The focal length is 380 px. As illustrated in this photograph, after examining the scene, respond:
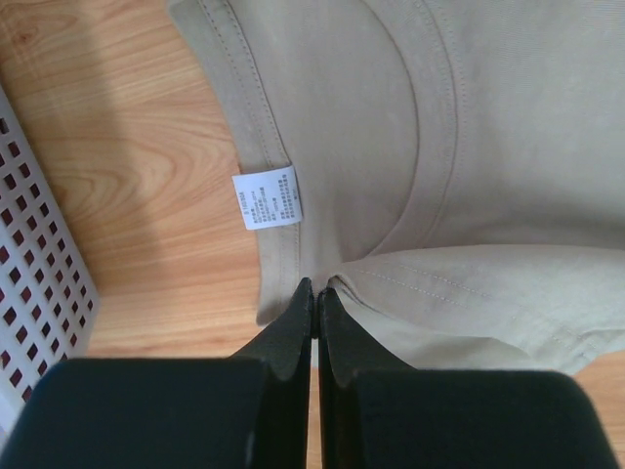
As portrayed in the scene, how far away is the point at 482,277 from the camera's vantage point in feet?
0.64

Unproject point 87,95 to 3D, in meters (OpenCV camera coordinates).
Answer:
(-0.110, -0.068, 0.179)

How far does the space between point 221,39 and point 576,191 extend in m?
0.18

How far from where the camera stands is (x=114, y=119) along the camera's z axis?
185 millimetres

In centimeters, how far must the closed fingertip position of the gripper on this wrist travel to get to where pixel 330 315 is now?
4.4

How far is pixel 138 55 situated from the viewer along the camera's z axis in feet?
0.55

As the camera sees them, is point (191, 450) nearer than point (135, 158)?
Yes

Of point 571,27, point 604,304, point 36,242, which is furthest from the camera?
point 604,304

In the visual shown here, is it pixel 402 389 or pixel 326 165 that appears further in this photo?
pixel 326 165

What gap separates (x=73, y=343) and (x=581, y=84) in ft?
0.89

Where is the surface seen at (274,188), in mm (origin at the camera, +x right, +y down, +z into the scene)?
(-23, -25, 195)

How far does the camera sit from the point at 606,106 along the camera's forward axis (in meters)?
0.16

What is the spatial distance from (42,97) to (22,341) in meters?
0.11

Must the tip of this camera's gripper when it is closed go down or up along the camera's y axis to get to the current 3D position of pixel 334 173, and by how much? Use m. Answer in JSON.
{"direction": "up", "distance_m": 0.052}

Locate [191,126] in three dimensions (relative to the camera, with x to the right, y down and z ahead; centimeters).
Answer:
(-6.2, -5.3, 18.3)

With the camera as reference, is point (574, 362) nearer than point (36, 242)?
No

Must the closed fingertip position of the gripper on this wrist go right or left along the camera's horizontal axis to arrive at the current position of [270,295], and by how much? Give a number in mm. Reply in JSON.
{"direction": "left", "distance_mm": 29}

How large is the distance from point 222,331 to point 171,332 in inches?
1.43

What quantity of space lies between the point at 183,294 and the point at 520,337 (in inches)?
8.02

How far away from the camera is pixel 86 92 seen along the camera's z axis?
0.585ft

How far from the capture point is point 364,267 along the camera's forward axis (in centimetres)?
18.4

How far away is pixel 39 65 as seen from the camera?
0.570ft

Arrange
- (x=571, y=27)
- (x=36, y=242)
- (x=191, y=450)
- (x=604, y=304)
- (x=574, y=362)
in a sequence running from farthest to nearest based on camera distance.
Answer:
(x=574, y=362)
(x=604, y=304)
(x=36, y=242)
(x=571, y=27)
(x=191, y=450)

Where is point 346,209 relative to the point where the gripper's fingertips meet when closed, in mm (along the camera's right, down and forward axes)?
(15, -35, 52)

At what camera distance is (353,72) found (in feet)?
0.54

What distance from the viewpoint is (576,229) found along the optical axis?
0.647ft
